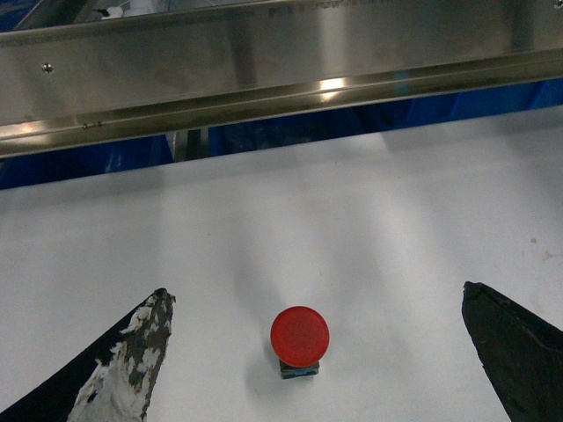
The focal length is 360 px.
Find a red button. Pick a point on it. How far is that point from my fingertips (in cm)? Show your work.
Where the fingertips would meet: pixel (321, 298), depth ~ 10.0 cm
Red button: pixel (299, 338), depth ~ 22.6 cm
Ahead = object depth - fingertip depth = 22.6 - 10.0 = 12.6 cm
Right of the fingertips ~ -0.3 cm
Down from the fingertips ~ 5.4 cm
Distance = sqrt(ahead**2 + right**2 + down**2) = sqrt(12.6**2 + (-0.3)**2 + 5.4**2) = 13.7 cm
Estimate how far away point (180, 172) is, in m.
0.407
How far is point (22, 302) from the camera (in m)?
0.325
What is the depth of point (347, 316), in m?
0.307
